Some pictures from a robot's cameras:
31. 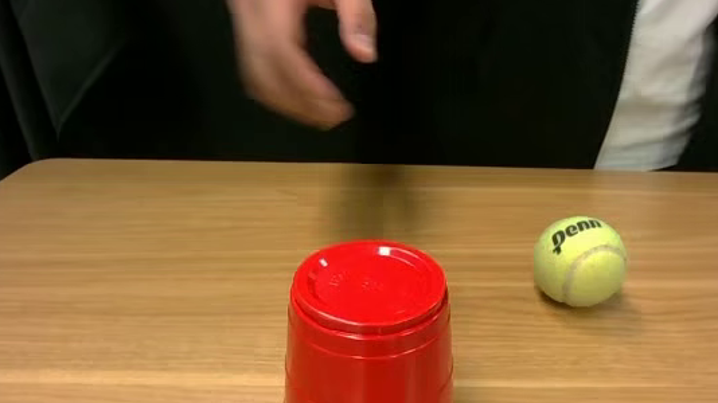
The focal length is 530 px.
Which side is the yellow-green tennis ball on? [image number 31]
Right.
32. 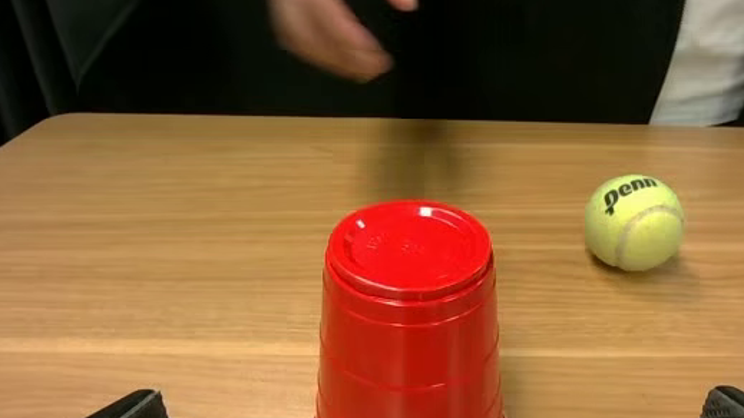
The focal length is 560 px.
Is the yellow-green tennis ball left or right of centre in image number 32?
Right.
